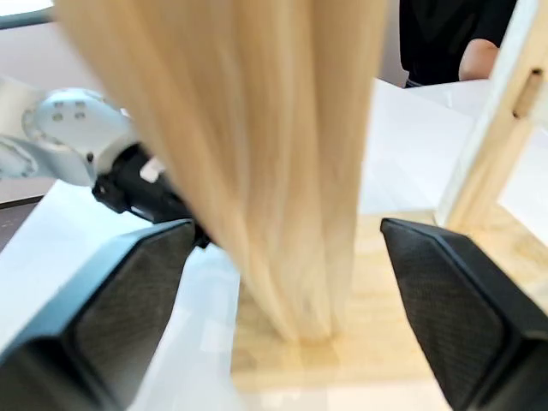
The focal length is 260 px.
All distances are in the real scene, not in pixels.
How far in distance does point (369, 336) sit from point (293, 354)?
0.05 meters

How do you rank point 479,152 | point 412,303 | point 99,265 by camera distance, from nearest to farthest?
1. point 99,265
2. point 412,303
3. point 479,152

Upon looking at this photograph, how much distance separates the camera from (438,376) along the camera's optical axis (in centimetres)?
6.9

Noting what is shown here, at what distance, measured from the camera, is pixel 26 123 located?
16.8 centimetres

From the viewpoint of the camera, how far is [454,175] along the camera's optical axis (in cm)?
23.4

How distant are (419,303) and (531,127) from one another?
0.20 m

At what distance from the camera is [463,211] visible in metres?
0.24

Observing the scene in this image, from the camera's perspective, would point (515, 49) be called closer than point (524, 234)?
Yes

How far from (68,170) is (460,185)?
303 millimetres

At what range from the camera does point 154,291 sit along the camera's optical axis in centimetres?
7.3

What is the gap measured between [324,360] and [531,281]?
17.3 centimetres

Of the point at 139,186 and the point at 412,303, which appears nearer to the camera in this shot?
the point at 412,303

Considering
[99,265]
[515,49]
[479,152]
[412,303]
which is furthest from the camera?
[479,152]

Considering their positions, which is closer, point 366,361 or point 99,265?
point 99,265

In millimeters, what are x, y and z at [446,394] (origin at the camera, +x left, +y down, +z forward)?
(-43, 45, 66)

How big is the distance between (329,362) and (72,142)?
221mm

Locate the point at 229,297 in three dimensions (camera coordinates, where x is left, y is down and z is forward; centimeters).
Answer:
(4.0, 6.5, 21.3)

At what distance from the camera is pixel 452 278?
0.06m

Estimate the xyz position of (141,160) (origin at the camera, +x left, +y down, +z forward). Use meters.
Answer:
(0.094, -0.040, 0.180)

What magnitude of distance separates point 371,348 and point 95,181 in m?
0.22

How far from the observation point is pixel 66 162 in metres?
0.17

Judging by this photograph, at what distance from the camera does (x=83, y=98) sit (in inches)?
7.06

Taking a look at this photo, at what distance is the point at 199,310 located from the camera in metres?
0.20
